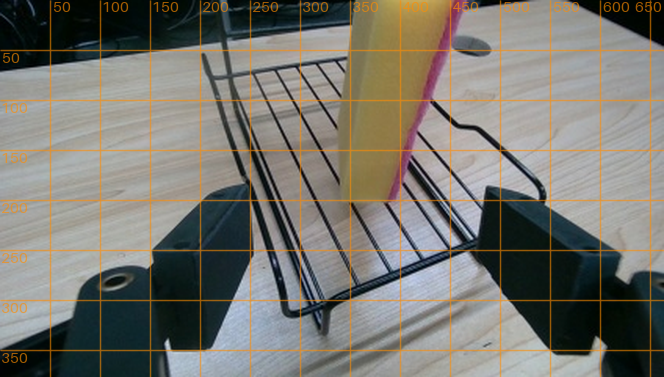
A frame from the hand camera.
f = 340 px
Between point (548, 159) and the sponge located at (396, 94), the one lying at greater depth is point (548, 159).
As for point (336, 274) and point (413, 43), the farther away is point (336, 274).
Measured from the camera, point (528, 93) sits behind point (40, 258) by 5.8 inches.
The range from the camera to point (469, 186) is 9.8 inches.
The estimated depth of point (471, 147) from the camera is 10.9 inches.
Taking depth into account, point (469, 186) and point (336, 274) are 4.8 inches apart.
